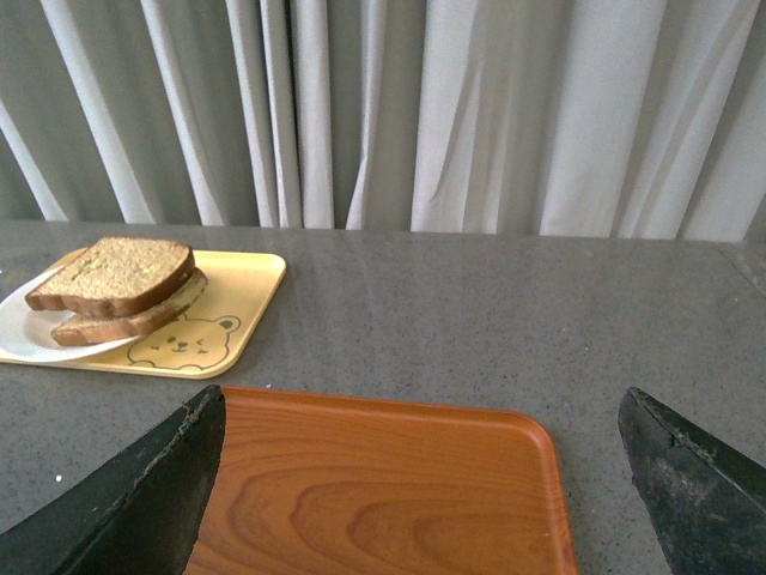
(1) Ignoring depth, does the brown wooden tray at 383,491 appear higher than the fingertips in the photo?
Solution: No.
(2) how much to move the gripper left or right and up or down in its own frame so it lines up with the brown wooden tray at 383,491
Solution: 0.3 inches left, 9.1 inches down.
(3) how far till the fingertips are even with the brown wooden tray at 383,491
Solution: Approximately 6.0 inches.
